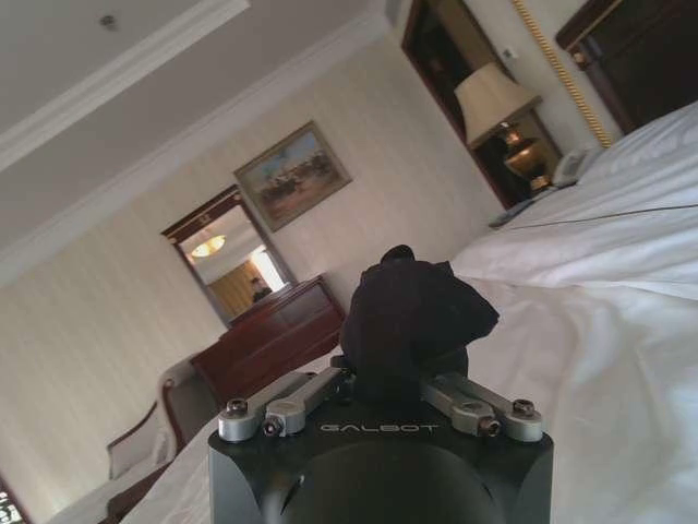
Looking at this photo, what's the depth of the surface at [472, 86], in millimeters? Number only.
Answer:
2240
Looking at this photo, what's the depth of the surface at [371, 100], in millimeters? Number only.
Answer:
3595
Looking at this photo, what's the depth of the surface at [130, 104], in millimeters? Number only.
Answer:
2795
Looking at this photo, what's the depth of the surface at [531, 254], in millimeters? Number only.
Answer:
950
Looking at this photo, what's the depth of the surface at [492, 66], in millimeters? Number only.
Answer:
2227
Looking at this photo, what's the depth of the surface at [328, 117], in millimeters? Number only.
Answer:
3602
